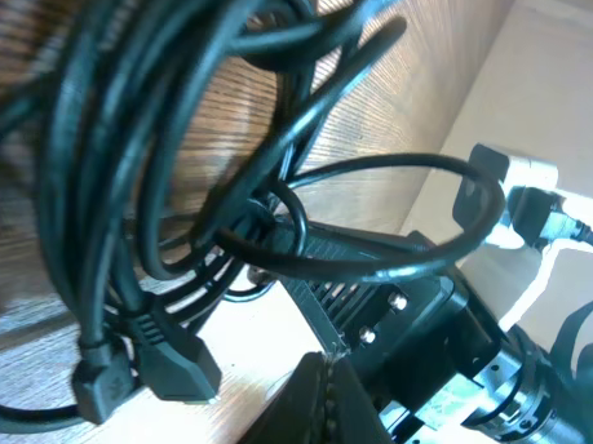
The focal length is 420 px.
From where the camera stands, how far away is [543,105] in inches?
31.78

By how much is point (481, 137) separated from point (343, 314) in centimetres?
81.2

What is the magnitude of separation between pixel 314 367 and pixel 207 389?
0.190 ft

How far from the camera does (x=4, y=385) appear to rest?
0.413ft

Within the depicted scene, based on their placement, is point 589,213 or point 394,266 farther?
point 589,213

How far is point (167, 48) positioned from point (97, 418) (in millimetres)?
91

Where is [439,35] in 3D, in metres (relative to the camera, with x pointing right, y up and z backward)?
(0.136, 0.177, -0.386)

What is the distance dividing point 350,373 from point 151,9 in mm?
80

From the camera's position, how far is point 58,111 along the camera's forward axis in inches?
3.25

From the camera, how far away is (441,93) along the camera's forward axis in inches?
21.35

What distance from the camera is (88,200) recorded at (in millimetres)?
87

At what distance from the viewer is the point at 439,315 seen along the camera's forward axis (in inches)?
6.89

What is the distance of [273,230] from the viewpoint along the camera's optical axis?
177mm

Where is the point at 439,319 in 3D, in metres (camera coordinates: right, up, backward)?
(0.062, -0.042, -0.176)

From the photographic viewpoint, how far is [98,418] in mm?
110

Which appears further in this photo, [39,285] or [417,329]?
[417,329]

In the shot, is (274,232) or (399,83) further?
(399,83)

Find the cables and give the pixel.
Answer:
[175, 185]
